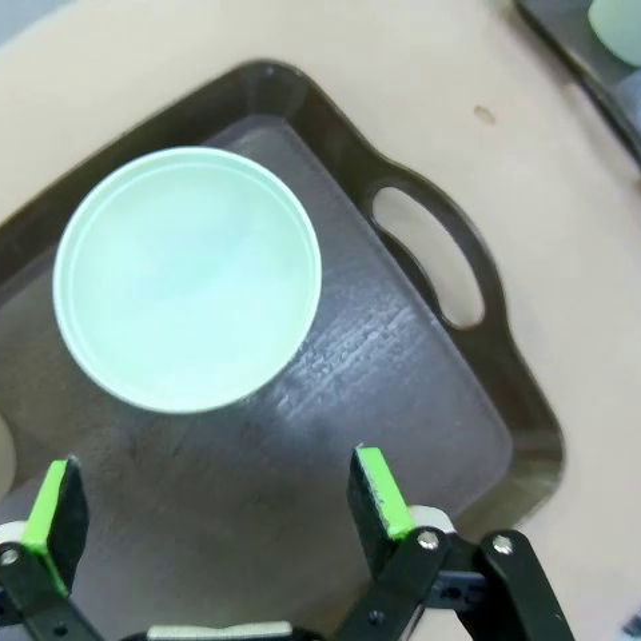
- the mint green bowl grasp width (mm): 113
